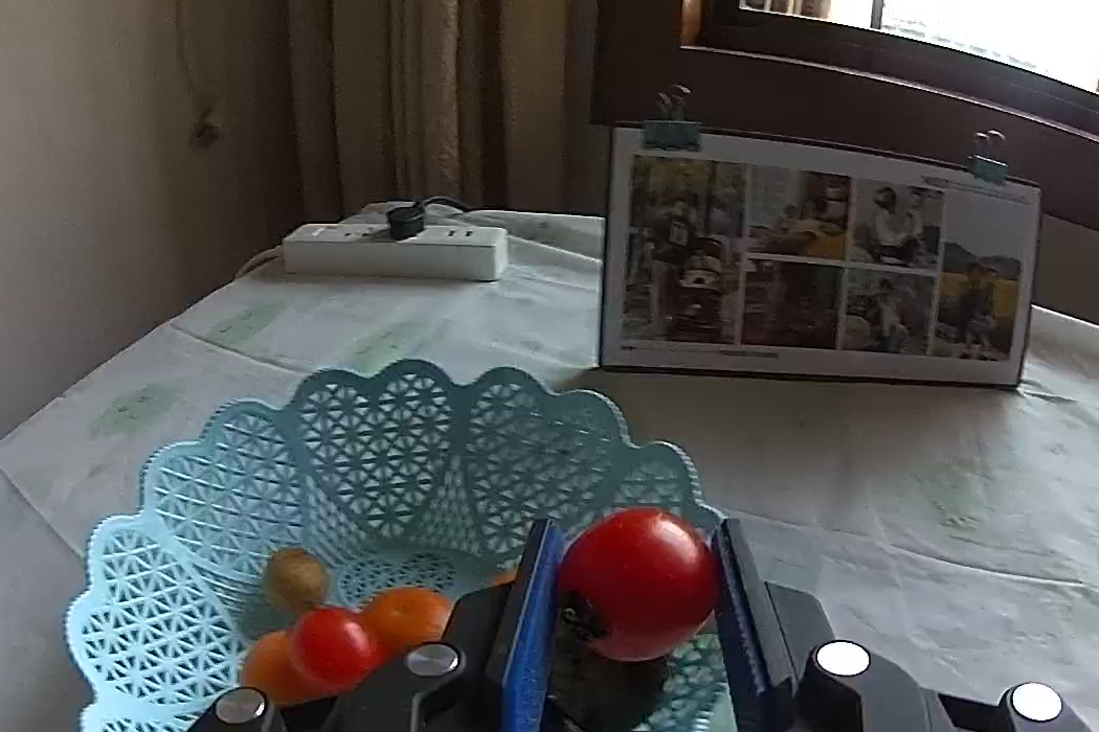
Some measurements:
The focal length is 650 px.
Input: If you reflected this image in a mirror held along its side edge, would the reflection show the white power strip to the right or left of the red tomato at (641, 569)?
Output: right
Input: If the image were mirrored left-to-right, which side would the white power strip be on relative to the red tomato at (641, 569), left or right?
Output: right
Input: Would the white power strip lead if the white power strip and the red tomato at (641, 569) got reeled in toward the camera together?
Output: no
